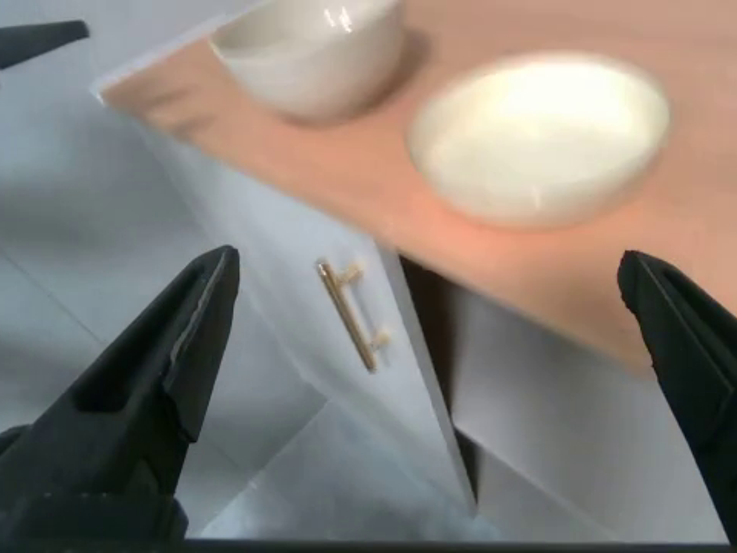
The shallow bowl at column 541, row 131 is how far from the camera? approximately 28.9 cm
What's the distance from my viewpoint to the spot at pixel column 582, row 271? approximately 20.6 cm
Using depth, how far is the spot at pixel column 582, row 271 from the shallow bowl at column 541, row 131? approximately 11.8 cm
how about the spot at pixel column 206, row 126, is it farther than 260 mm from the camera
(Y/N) Y
